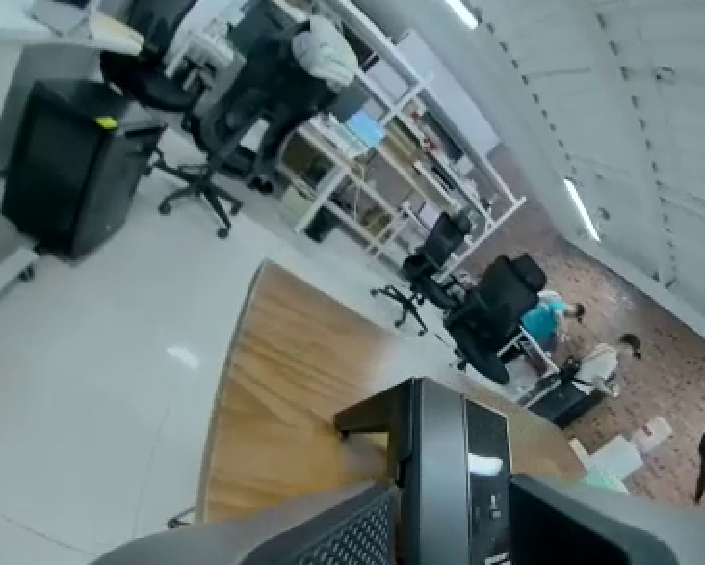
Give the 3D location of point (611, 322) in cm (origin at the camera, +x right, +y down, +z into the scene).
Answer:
(321.5, 42.4, 269.7)

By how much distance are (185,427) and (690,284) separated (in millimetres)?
4489

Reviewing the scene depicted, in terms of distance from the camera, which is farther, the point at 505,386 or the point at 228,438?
the point at 505,386

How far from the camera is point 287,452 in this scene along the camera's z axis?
175 mm

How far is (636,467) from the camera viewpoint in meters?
1.517

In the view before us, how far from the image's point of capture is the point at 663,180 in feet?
5.414

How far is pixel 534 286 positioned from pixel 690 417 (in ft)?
7.826

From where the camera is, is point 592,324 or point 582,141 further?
point 592,324

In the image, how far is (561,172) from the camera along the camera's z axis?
317.6 cm

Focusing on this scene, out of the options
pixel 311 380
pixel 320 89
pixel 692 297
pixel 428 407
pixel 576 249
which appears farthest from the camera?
pixel 576 249

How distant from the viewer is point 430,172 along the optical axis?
10.677 feet

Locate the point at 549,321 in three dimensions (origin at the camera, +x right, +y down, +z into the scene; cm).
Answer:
(238.6, 42.6, 298.5)

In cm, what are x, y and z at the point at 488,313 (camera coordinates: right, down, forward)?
(86.2, 18.7, 171.7)

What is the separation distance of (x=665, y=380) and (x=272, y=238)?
4.045 meters

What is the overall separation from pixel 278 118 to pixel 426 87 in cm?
197.6

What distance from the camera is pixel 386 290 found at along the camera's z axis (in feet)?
8.761

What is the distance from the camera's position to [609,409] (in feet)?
7.116

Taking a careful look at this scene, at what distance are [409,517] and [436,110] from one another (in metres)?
3.557

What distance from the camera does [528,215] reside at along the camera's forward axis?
5004 mm

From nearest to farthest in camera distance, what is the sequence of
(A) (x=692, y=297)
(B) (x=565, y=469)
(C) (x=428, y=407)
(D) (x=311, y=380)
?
(C) (x=428, y=407)
(D) (x=311, y=380)
(B) (x=565, y=469)
(A) (x=692, y=297)

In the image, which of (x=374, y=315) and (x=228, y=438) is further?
(x=374, y=315)

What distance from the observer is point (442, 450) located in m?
0.143

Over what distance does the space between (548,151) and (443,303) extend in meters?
2.677
